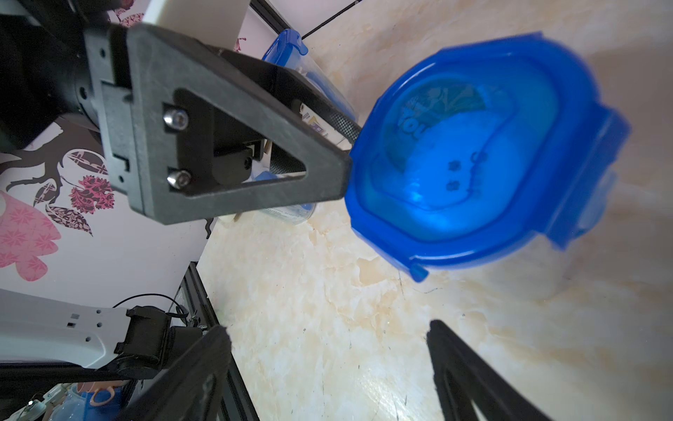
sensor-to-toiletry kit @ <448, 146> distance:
4 inches
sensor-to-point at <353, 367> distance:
9 inches
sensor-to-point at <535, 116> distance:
3 inches
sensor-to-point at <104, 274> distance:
24 inches
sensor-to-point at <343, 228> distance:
13 inches
